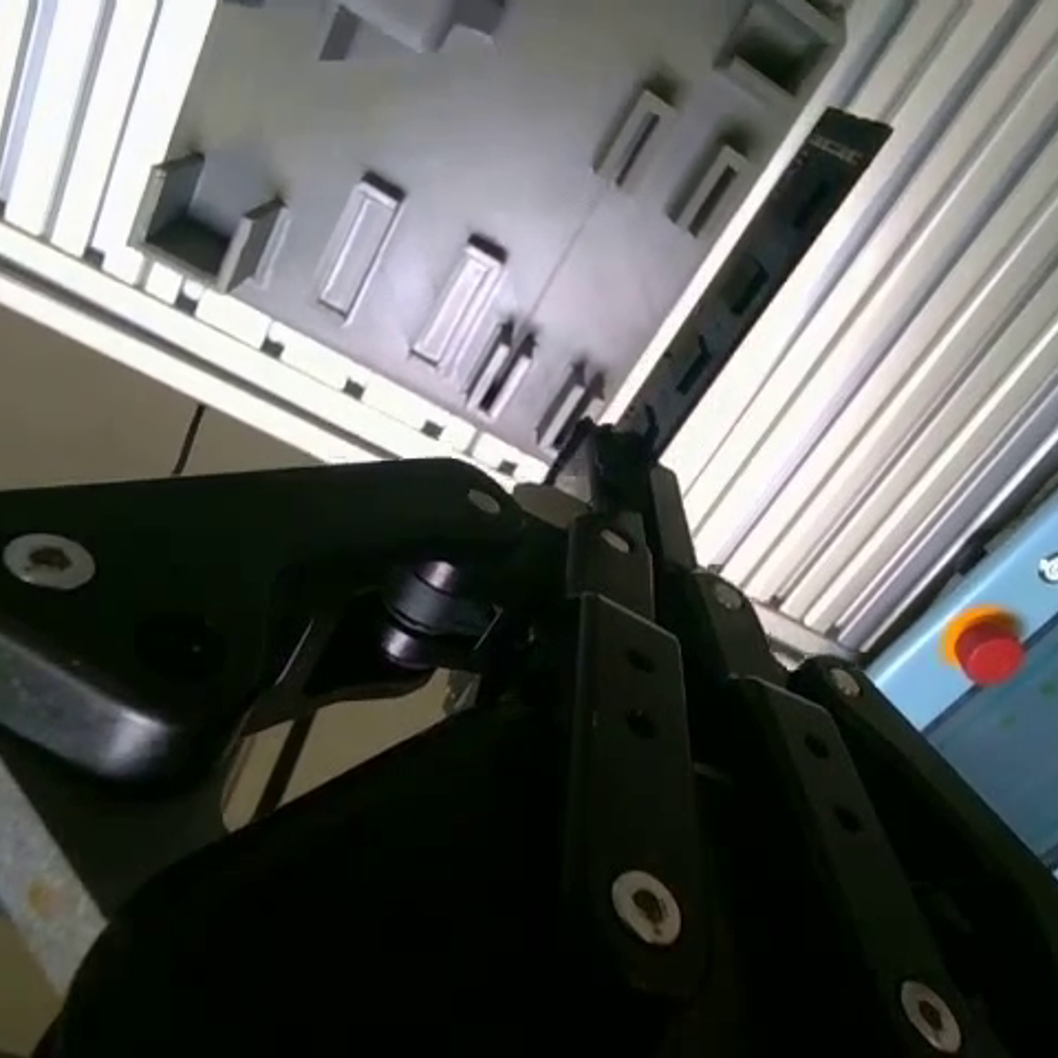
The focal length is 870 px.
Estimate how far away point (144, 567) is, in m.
0.075
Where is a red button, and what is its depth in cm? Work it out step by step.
Position in the image: (986, 649)
Edges: (961, 667), (1016, 639)
Apparent span = sqrt((1016 - 961)**2 + (667 - 639)**2) = 62 px
Actual span ~ 2.8 cm
Distance from the camera = focal length * actual span / apparent span = 870 * 2.8 / 62 = 39.3 cm
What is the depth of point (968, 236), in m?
0.371
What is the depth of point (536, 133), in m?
0.341
